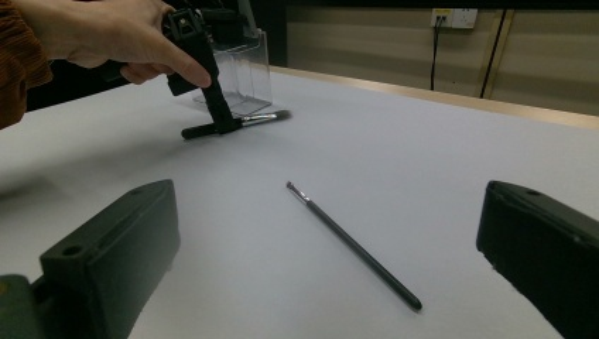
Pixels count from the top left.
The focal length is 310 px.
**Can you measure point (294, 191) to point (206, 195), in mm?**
80mm

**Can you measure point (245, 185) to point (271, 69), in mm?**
457mm

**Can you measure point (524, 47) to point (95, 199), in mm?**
1515mm

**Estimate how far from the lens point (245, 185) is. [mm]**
286mm

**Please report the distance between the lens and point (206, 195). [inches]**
10.9in

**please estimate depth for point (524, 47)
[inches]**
47.5in

